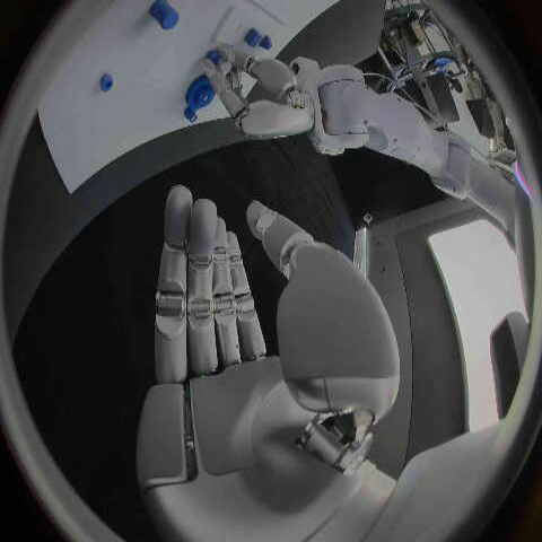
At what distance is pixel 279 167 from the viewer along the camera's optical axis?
1233 mm

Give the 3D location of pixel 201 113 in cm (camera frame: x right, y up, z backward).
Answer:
(-13.0, 25.2, -22.5)

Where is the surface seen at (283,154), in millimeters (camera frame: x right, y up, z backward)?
(168, 891, -1284)

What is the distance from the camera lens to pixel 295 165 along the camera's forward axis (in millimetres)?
1391

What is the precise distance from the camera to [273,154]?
3.928ft

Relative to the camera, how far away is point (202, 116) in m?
0.237

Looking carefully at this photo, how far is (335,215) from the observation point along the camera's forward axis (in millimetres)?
2029

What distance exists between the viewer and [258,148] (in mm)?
1104

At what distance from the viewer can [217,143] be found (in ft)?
1.316

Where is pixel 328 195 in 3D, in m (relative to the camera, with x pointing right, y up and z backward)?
(0.851, 0.826, -1.902)

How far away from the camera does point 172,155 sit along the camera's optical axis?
11.10 inches

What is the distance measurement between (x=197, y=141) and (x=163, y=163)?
10.1 centimetres

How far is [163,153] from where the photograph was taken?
0.822ft

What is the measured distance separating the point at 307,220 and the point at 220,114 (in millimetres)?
1291
